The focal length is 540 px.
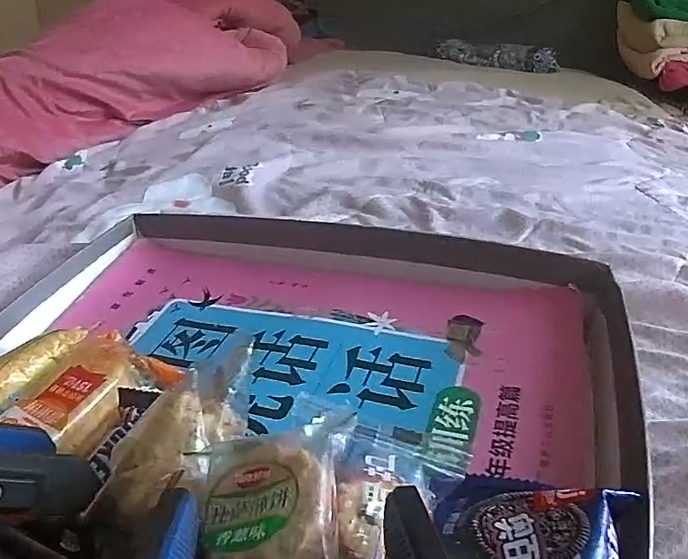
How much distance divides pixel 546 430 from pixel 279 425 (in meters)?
0.11

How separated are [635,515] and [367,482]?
8.5 cm

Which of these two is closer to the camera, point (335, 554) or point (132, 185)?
point (335, 554)

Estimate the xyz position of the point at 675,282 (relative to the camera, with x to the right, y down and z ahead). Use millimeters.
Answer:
(227, -7, 316)

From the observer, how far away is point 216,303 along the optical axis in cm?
29.5

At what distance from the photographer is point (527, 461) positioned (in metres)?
0.19

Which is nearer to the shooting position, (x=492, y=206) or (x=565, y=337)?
(x=565, y=337)

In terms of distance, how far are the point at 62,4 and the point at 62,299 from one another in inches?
111.86

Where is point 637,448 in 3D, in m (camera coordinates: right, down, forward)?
(0.103, 0.054, 0.157)

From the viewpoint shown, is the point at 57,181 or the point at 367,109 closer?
the point at 57,181

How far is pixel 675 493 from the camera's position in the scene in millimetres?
158

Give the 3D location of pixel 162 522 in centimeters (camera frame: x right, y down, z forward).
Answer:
(-3.5, 4.6, 9.0)

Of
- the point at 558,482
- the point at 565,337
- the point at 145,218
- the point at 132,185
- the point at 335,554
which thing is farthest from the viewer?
the point at 132,185

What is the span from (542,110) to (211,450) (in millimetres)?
820

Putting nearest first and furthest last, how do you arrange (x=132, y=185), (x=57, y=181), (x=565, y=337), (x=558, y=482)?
(x=558, y=482) < (x=565, y=337) < (x=132, y=185) < (x=57, y=181)

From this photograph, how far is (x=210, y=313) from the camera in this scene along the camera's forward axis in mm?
287

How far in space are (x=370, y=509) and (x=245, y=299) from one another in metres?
0.18

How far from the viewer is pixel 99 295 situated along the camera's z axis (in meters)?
0.30

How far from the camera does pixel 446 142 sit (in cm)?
61.8

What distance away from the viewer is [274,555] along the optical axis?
10.4 centimetres

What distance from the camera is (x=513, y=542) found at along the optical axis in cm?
12.6

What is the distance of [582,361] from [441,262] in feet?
0.32

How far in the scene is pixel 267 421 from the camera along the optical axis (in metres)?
0.21
